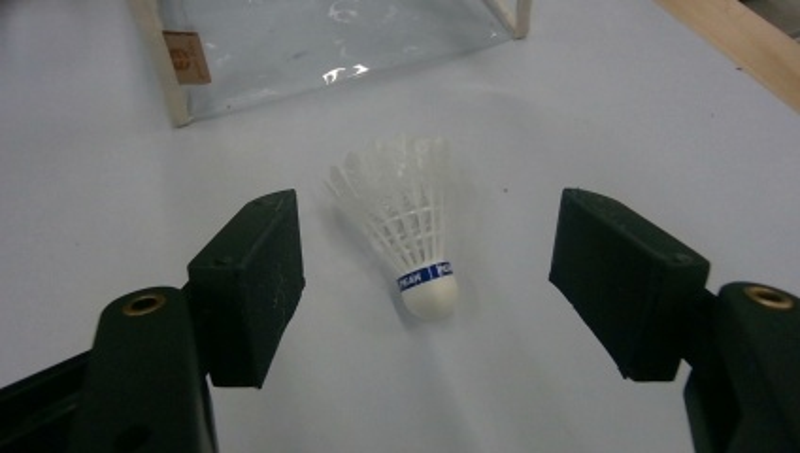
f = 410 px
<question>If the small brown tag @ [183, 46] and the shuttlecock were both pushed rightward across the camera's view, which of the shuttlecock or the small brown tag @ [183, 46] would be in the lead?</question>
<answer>the shuttlecock</answer>
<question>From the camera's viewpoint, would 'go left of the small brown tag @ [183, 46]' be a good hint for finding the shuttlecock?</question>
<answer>no</answer>
